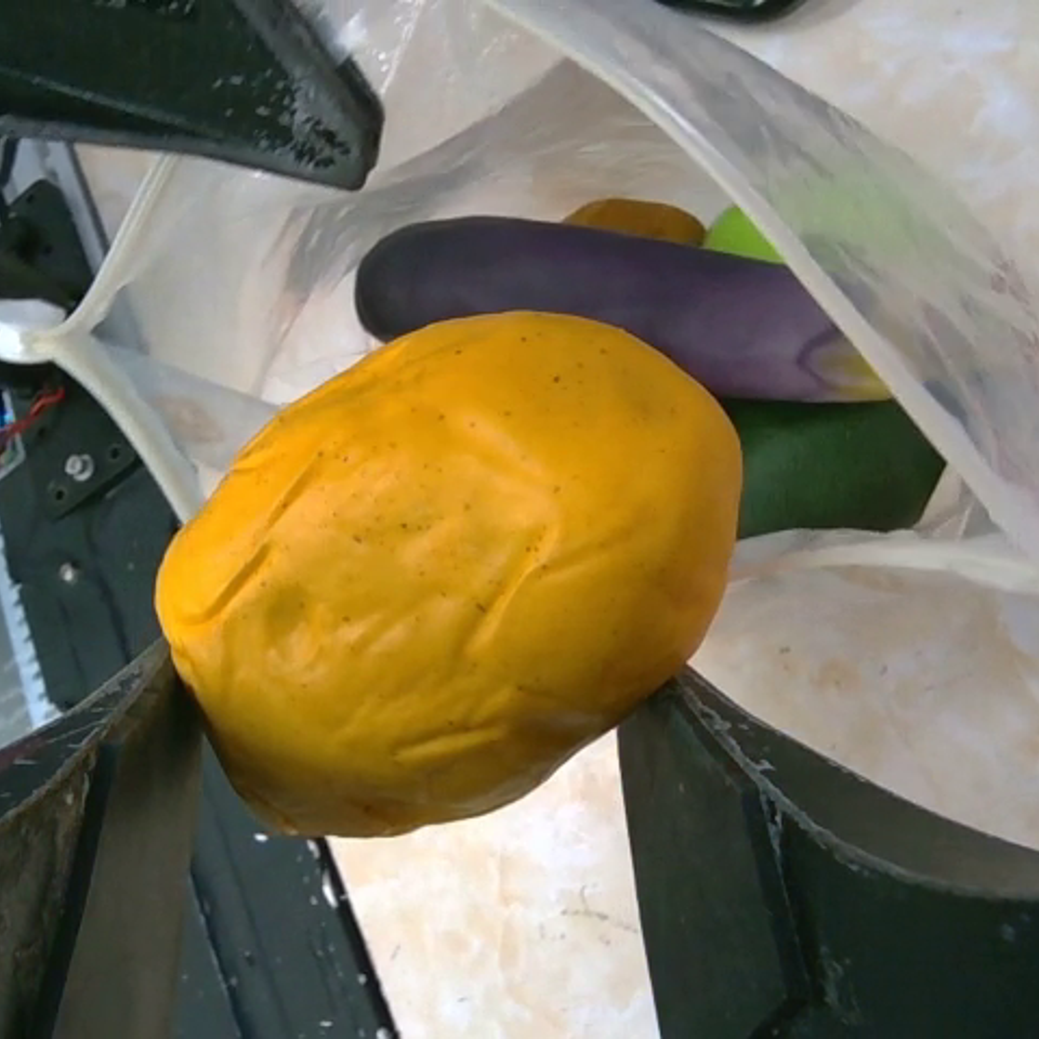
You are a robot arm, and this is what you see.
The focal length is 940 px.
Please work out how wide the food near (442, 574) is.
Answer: 74 mm.
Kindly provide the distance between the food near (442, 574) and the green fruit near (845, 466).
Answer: 163 mm.
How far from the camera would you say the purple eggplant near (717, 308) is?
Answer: 231 mm.
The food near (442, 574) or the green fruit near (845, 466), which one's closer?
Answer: The food.
